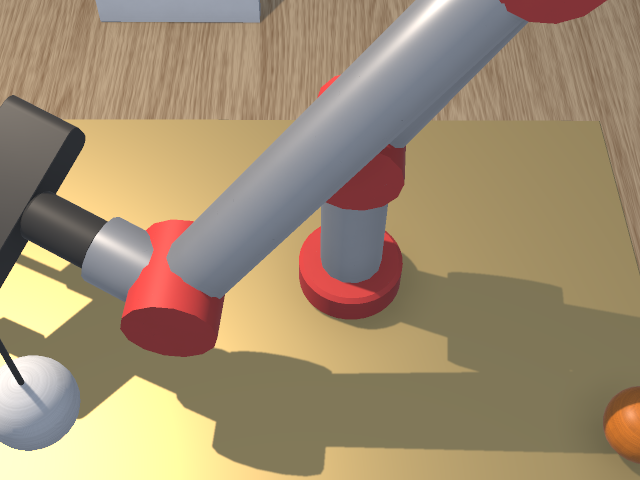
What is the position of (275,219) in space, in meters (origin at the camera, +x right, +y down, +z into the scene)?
(-0.031, -0.014, 0.620)

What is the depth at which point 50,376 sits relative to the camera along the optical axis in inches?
20.38

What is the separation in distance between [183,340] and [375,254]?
7.91 inches

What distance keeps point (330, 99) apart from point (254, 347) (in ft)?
0.988

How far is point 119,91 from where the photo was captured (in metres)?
1.911

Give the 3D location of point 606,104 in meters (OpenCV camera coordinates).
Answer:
(0.620, -0.293, 1.902)

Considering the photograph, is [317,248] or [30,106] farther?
[317,248]

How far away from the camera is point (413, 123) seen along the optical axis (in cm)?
63.7

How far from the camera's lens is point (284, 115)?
1874mm

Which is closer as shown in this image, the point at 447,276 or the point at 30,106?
the point at 30,106

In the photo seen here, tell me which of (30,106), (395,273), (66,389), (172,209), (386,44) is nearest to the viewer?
(66,389)

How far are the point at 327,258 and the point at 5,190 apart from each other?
281 mm

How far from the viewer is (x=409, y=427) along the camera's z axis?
0.763 meters

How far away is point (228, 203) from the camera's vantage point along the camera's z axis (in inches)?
24.88

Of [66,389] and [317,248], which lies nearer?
[66,389]

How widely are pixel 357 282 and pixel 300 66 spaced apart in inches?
48.56

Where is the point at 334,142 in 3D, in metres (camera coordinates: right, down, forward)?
(0.010, -0.065, 0.586)

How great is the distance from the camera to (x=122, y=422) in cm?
76.3

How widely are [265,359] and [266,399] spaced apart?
40 mm

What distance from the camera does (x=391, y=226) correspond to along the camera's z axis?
892 mm

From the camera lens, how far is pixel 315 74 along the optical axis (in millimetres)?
1949

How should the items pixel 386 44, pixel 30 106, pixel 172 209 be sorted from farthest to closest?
pixel 172 209
pixel 30 106
pixel 386 44

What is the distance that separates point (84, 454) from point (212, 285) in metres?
0.210
